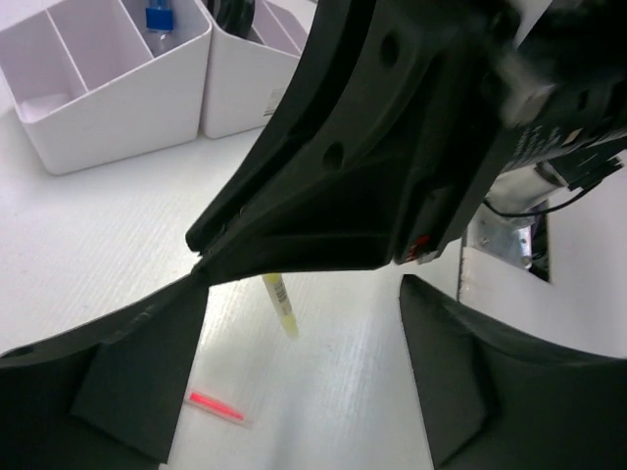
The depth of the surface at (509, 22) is 8.3cm.
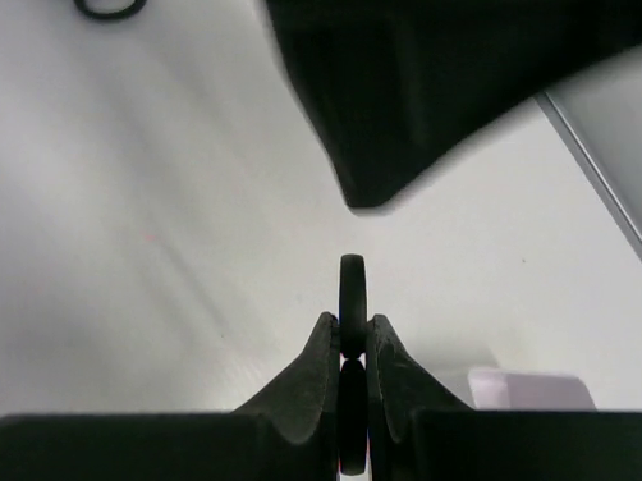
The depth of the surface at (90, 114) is 30.3cm.
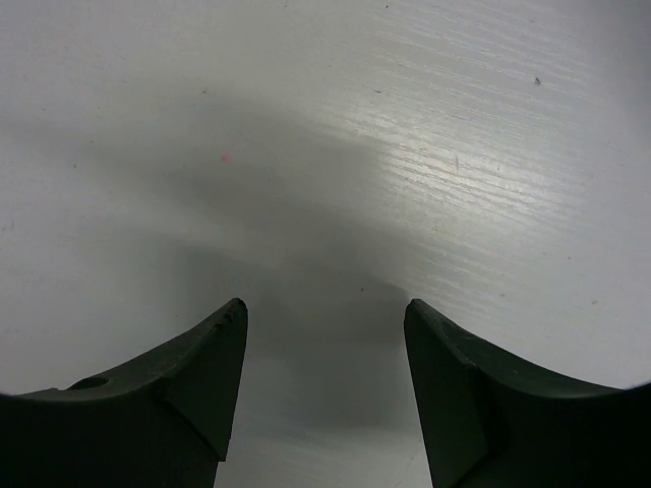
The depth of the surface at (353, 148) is 14.5cm.
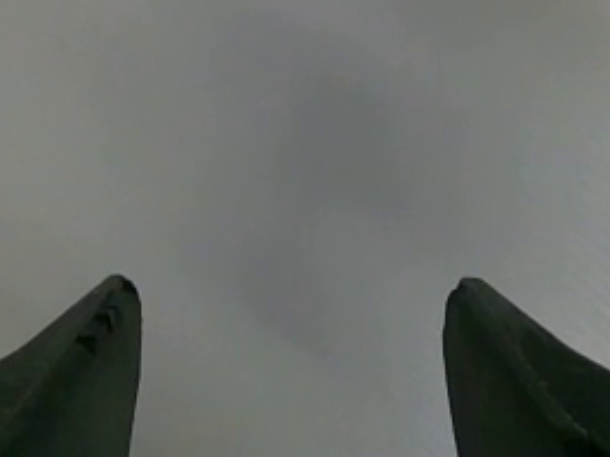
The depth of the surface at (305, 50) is 27.7cm.
